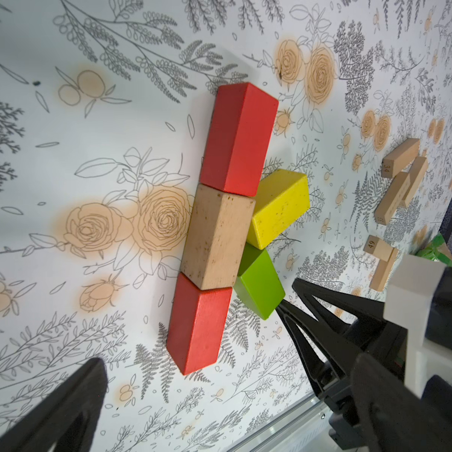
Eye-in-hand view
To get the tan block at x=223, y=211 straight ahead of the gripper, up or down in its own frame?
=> In gripper coordinates, the vertical direction toward the tan block at x=223, y=211 is up.
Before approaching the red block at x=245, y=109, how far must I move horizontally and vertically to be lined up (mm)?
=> The in-plane displacement between the gripper axis and the red block at x=245, y=109 amounts to 11mm to the right and 78mm up.
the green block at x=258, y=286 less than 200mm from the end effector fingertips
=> Yes
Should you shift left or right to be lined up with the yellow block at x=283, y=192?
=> Measured against the claw, the yellow block at x=283, y=192 lies right.
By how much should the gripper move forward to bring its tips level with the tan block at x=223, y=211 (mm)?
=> The approach-axis offset between the TCP and the tan block at x=223, y=211 is 77mm.
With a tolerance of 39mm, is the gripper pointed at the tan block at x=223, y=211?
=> Yes
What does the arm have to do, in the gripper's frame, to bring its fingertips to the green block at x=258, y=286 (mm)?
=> In the end effector's own frame, reaching the green block at x=258, y=286 takes a move of 25mm to the right, 39mm down and 91mm forward.
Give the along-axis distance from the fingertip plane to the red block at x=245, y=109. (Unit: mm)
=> Only counting the approach direction, the red block at x=245, y=109 is forward of the fingertip plane by 92mm.
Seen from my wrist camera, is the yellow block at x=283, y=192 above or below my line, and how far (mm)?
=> For the arm to point straight at the yellow block at x=283, y=192, its up/down shift in the gripper's own frame is 25mm up.
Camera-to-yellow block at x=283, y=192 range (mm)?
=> From the lens, the yellow block at x=283, y=192 is about 183mm away.
